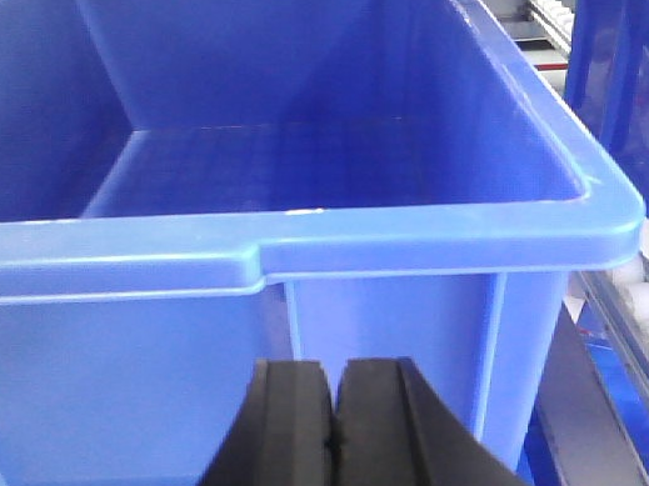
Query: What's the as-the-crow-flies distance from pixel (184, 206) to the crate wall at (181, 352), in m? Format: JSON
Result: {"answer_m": 0.317}
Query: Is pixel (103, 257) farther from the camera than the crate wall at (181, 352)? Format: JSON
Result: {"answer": false}
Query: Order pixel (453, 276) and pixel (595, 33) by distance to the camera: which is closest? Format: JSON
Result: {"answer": "pixel (453, 276)"}
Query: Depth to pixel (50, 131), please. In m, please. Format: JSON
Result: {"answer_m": 0.524}
